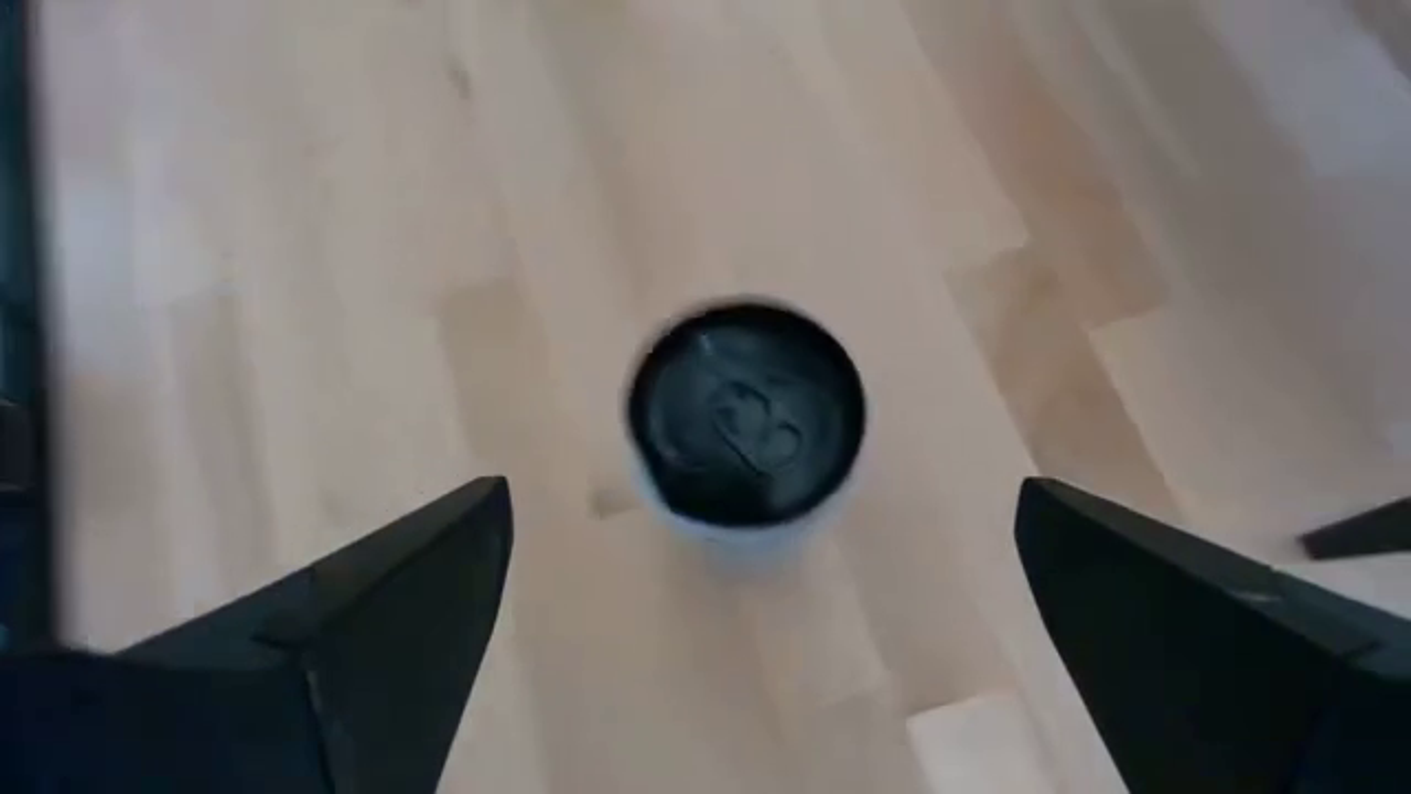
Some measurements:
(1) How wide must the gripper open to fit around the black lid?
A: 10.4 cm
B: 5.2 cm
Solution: B: 5.2 cm
